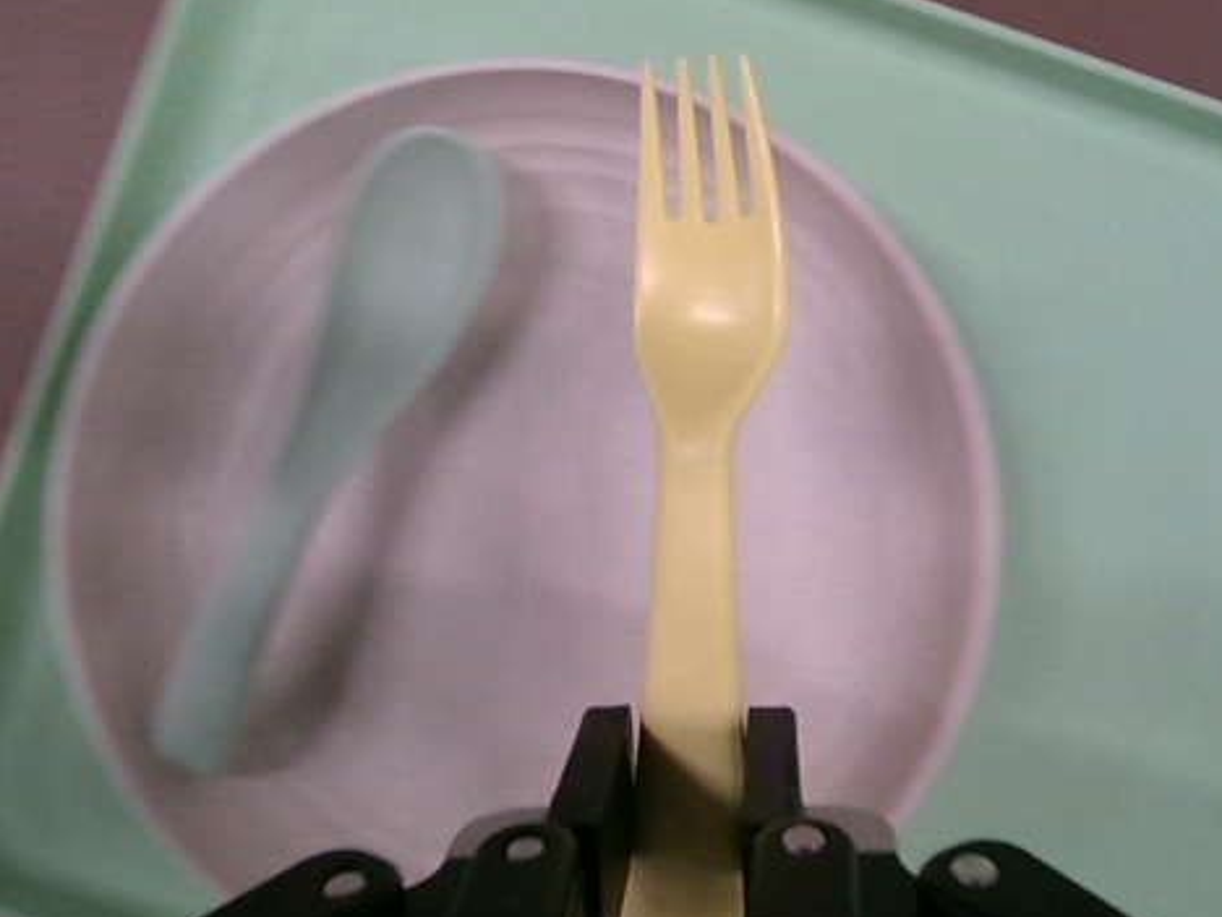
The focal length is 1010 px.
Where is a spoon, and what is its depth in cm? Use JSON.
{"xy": [416, 259], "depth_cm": 22.1}
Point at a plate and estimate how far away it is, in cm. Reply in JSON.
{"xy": [463, 610], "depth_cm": 23.1}
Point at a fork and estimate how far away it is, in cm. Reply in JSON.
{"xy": [711, 296], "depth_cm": 16.9}
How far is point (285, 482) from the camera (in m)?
0.211
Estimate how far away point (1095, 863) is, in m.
0.230
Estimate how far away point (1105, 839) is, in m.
0.230
